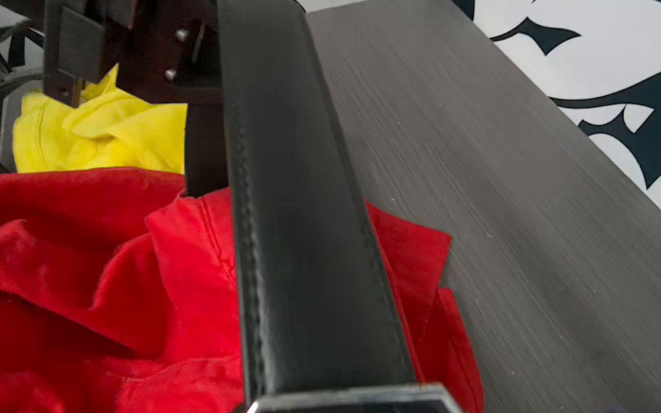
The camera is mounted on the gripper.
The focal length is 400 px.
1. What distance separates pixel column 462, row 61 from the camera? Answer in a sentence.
The z-distance from the camera to pixel column 462, row 61 is 0.621 meters.
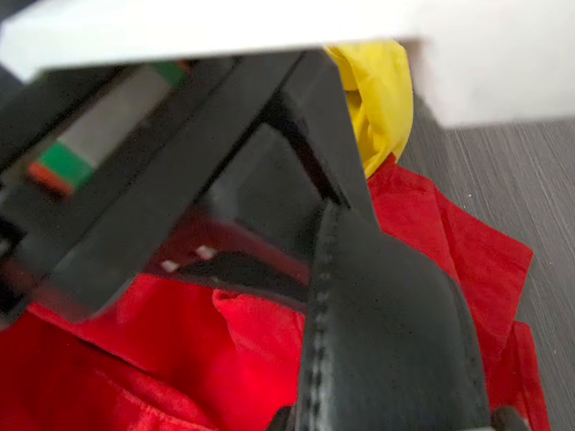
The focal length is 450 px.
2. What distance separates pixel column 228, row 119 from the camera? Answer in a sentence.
The z-distance from the camera to pixel column 228, row 119 is 0.092 meters.
